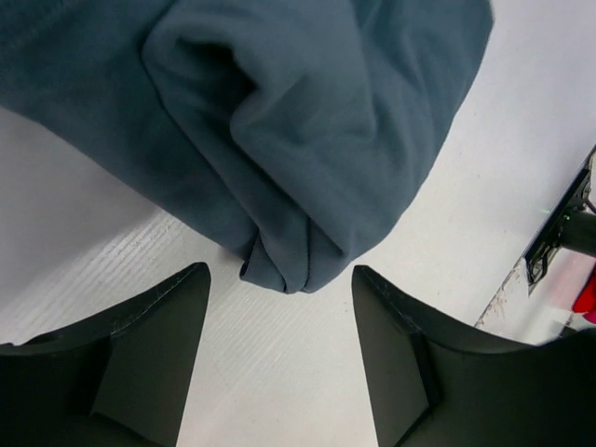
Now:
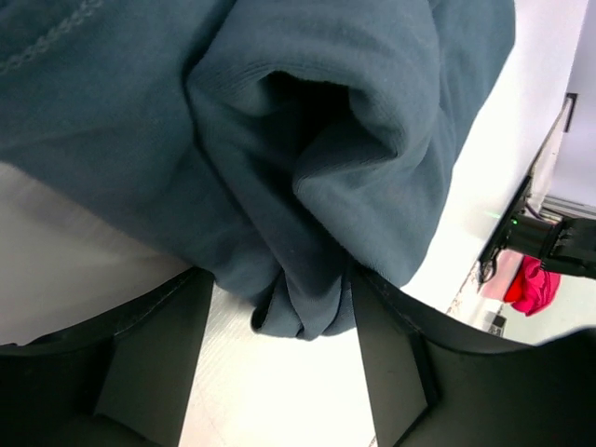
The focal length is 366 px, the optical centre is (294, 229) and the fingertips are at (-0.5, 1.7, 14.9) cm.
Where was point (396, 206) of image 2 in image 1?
[351, 165]
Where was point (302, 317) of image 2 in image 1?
[280, 269]
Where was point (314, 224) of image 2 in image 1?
[261, 172]
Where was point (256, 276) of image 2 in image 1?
[236, 228]
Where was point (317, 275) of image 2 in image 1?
[278, 223]
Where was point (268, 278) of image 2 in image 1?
[248, 232]
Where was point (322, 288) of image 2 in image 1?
[287, 237]
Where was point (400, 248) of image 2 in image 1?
[365, 207]
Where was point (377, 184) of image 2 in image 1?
[327, 144]
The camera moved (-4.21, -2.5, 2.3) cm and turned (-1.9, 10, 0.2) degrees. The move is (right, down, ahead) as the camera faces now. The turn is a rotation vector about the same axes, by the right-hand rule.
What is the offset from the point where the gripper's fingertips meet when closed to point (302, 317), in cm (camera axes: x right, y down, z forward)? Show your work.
Match in image 1: (280, 269)
Lens distortion: small
Corrected for the turn = (280, 269) rotated by (1.9, -10, -0.2) degrees = (215, 258)
Parallax in x = 215 - 302 = -87 px
Pixels from centre = 215 - 294 = -79 px
Depth = (focal length × move right - pixels from centre × move ahead) / parallax = (366 × (-4.21) - (-79) × 2.3) / (-87) = (-1540.86 - (-181.7)) / (-87) = -1359.16 / (-87) = 15.6 cm
Right of the camera = (x - centre x) × depth / focal length = (302 - 294) × 15.6 / 366 = 0.3 cm
Down from the camera = (y - centre y) × depth / focal length = (317 - 229) × 15.6 / 366 = 3.8 cm
From the fingertips = (right, down, depth) - fingertips = (0.3, 3.8, 15.6) - (-0.5, 1.7, 14.9) = (0.8, 2.1, 0.7) cm
Between the fingers? no
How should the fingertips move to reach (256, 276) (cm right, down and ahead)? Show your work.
Match in image 1: (236, 228)
Lens distortion: small
Corrected for the turn = (236, 228) rotated by (1.9, -10, -0.2) degrees = (168, 216)
Parallax in x = 168 - 256 = -88 px
Pixels from centre = 168 - 294 = -126 px
Depth = (focal length × move right - pixels from centre × move ahead) / parallax = (366 × (-4.21) - (-126) × 2.3) / (-88) = (-1540.86 - (-289.8)) / (-88) = -1251.06 / (-88) = 14.2 cm
Right of the camera = (x - centre x) × depth / focal length = (256 - 294) × 14.2 / 366 = -1.5 cm
Down from the camera = (y - centre y) × depth / focal length = (276 - 229) × 14.2 / 366 = 1.8 cm
From the fingertips = (right, down, depth) - fingertips = (-1.5, 1.8, 14.2) - (-0.5, 1.7, 14.9) = (-1.0, 0.1, -0.7) cm
Between the fingers? yes
